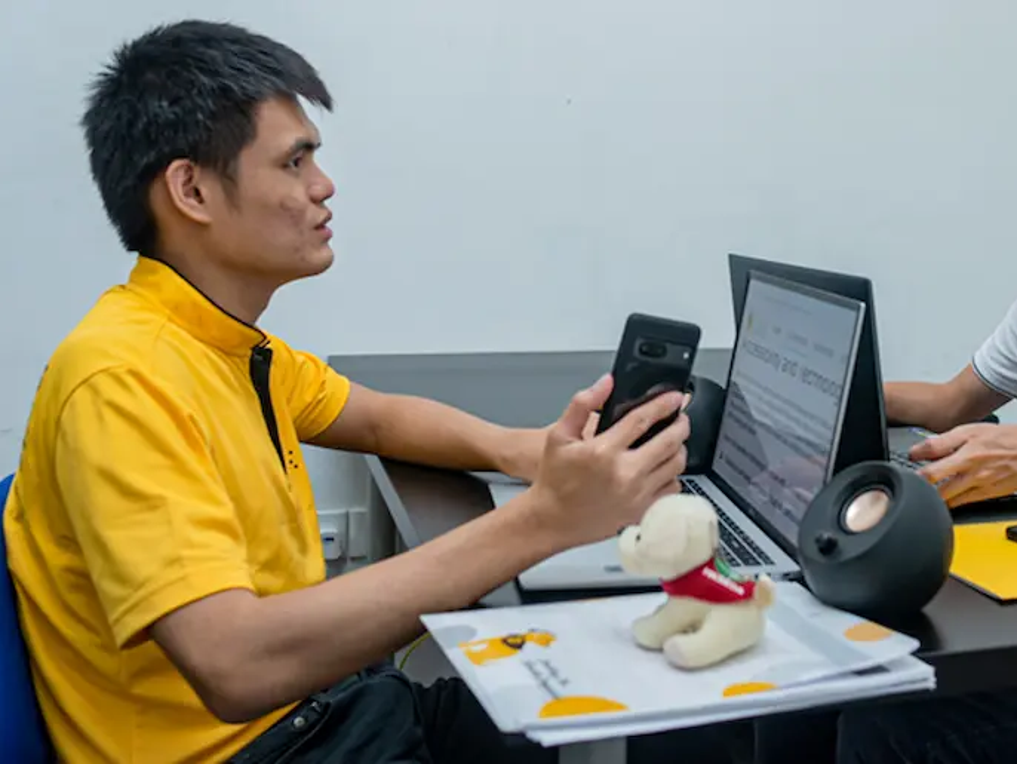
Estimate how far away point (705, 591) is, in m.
0.83
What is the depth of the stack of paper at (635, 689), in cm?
80.1
